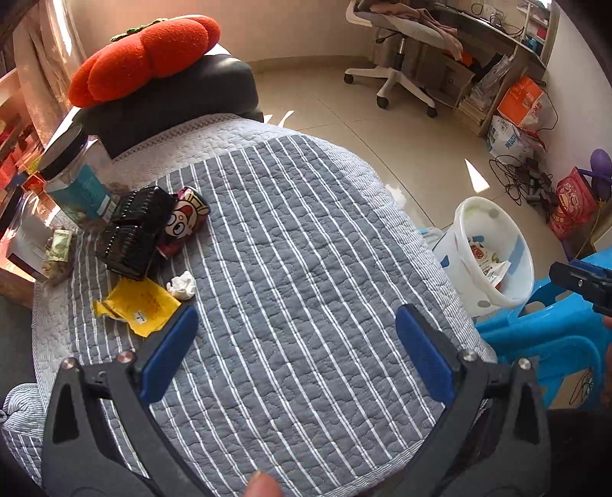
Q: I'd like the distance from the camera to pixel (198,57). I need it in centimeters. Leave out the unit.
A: 33
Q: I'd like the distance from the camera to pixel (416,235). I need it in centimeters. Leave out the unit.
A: 30
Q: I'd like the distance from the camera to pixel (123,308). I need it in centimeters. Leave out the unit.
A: 22
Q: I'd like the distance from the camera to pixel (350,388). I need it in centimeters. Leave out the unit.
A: 20
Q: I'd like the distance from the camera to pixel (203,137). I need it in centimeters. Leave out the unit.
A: 39
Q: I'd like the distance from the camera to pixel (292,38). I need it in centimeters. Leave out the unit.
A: 109
